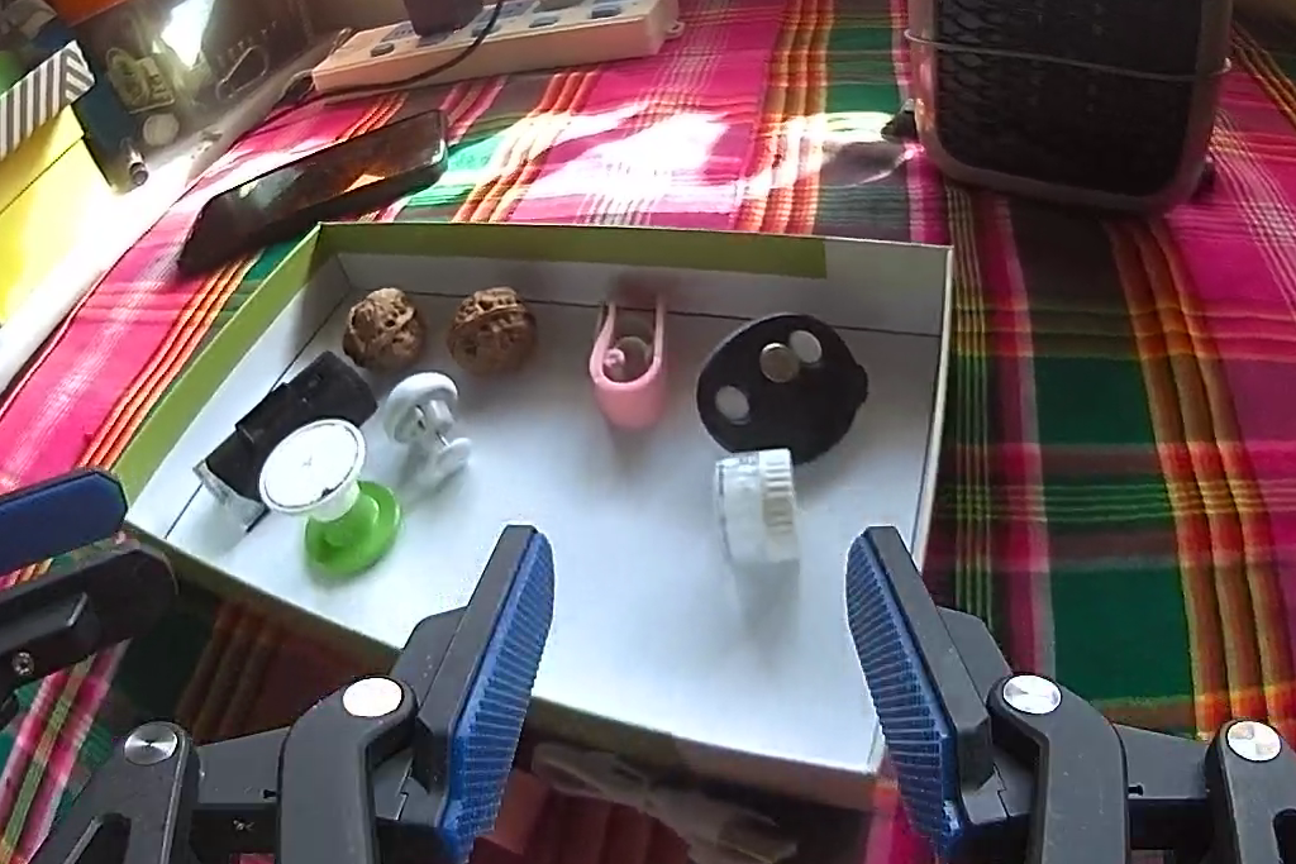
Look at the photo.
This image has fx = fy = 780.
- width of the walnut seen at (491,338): 28 millimetres
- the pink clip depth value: 233 millimetres
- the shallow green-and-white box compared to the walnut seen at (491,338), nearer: The shallow green-and-white box
